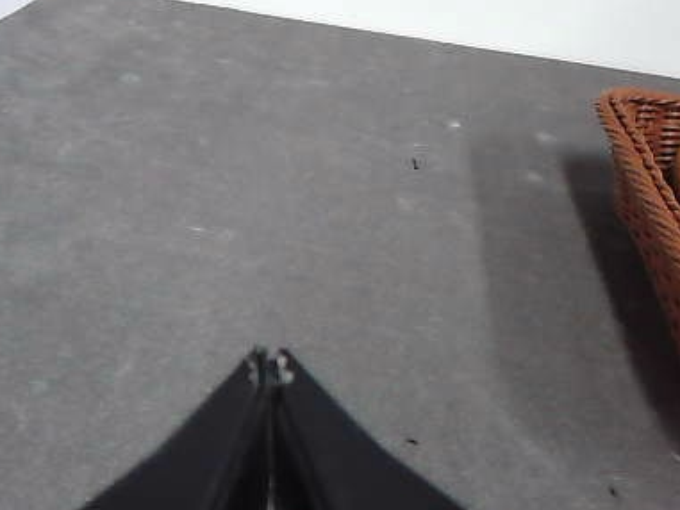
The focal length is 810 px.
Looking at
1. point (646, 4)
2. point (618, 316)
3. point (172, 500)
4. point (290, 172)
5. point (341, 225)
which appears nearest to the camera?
point (172, 500)

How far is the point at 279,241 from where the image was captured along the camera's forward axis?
0.406 meters

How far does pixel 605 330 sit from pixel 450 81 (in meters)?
0.321

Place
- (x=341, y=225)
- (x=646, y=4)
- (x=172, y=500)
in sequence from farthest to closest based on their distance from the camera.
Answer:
(x=646, y=4)
(x=341, y=225)
(x=172, y=500)

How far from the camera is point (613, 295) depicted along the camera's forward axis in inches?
16.38

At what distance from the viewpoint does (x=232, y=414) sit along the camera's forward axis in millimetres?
106

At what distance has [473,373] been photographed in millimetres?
346

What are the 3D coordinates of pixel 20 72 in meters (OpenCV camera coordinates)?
(-0.219, -0.126, 0.537)

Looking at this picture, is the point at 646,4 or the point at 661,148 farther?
the point at 646,4

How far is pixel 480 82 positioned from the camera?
0.662 m

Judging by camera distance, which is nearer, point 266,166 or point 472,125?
point 266,166

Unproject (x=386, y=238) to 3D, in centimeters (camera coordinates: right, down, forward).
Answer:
(2.4, -0.9, 42.7)

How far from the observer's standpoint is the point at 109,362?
310 millimetres

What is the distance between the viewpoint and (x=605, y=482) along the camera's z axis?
0.307 m

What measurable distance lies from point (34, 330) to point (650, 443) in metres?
0.245

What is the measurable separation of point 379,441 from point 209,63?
395 millimetres

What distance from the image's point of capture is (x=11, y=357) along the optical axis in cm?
30.3

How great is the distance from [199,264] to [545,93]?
1.283 feet

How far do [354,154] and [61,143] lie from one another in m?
0.177

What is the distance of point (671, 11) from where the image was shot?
725 mm

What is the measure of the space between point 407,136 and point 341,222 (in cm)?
13.7

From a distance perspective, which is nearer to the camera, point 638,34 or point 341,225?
point 341,225

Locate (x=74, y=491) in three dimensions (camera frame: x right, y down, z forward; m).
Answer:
(-0.085, 0.076, 0.259)
